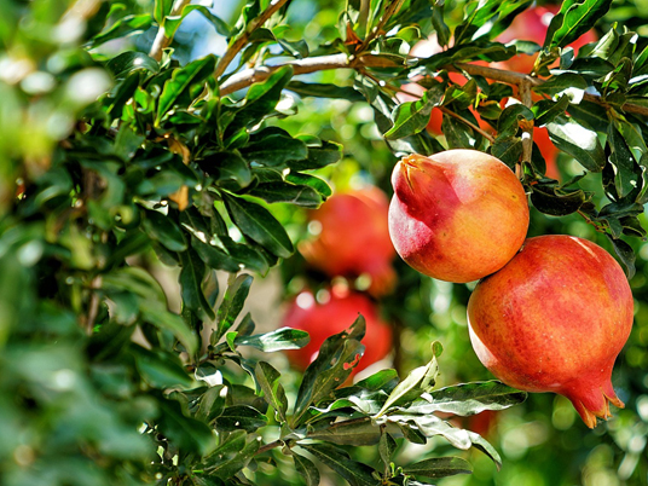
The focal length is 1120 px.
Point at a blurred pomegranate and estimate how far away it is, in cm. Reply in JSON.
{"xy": [336, 323], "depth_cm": 92.0}
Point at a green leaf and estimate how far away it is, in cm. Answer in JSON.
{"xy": [467, 399], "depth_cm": 54.8}
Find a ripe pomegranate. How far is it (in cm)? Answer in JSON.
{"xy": [555, 320], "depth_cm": 53.2}
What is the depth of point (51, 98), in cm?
36.0
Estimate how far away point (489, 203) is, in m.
0.532
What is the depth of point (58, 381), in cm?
35.2
